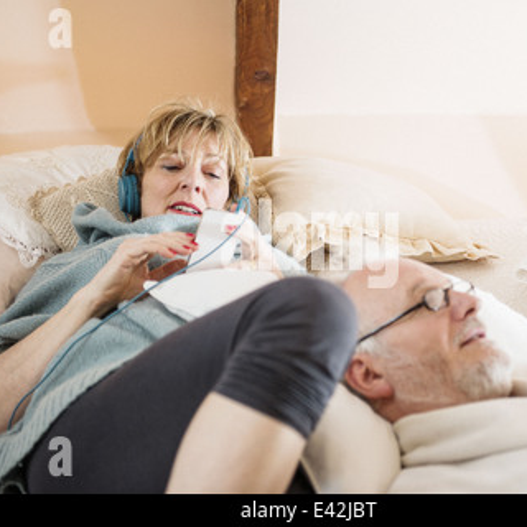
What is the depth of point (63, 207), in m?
1.403
